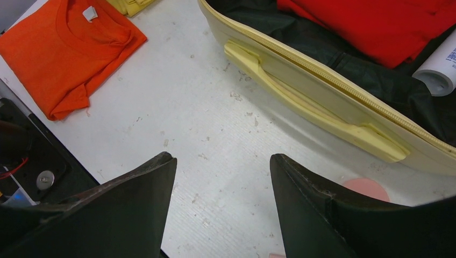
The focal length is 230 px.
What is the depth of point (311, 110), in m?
0.240
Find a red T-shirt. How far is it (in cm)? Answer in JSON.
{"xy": [388, 28], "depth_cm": 28.6}
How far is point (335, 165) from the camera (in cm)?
29.7
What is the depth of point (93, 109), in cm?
38.1
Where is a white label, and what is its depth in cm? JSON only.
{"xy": [89, 13], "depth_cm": 39.7}
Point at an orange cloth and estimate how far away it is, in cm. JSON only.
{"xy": [64, 52], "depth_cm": 39.6}
